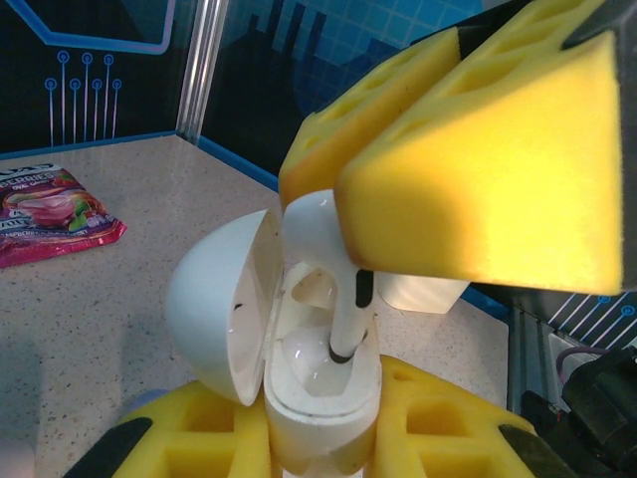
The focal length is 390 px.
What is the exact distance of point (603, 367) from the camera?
33.2 cm

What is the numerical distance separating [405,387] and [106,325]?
1.196 feet

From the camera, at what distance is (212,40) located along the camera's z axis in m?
0.74

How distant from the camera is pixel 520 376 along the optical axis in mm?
505

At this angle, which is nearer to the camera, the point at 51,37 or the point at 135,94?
the point at 51,37

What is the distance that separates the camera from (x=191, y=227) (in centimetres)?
53.4

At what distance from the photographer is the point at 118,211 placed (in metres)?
0.51

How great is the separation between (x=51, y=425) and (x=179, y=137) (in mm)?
603

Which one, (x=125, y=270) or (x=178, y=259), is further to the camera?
(x=178, y=259)

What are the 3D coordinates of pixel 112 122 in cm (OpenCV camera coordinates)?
(-36.4, -20.4, 68.0)

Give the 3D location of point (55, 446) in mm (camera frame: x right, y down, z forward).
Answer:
(-182, 144, 266)

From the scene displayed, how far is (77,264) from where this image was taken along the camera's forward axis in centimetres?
40.8

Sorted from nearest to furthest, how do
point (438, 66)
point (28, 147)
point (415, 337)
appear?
point (438, 66) < point (415, 337) < point (28, 147)

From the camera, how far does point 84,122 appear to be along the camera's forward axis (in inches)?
24.91

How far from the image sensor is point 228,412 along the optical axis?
0.07 metres

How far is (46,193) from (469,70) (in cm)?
48.8

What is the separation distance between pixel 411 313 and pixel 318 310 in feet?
1.63
